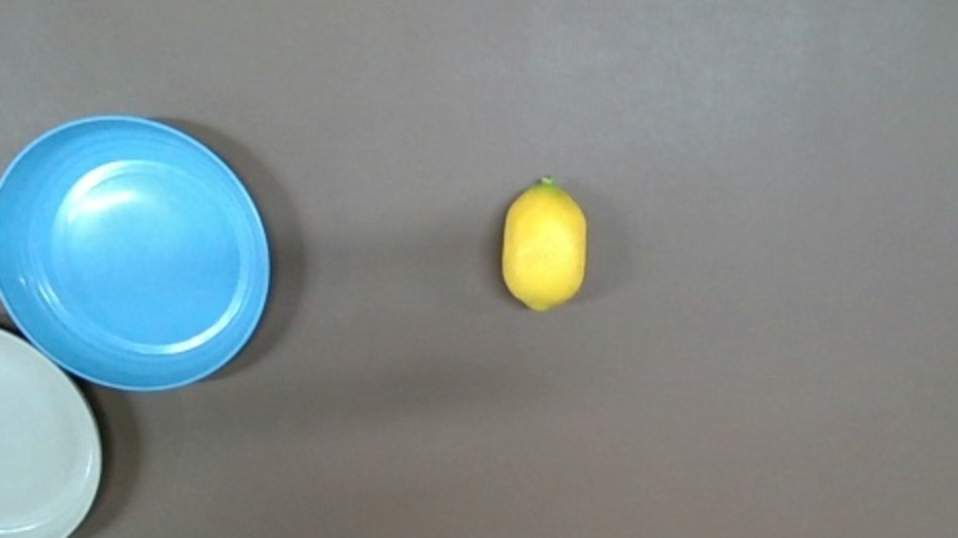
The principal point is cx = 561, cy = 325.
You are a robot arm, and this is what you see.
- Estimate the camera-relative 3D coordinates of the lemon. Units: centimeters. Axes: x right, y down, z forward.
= -1.1, -6.3, 52.0
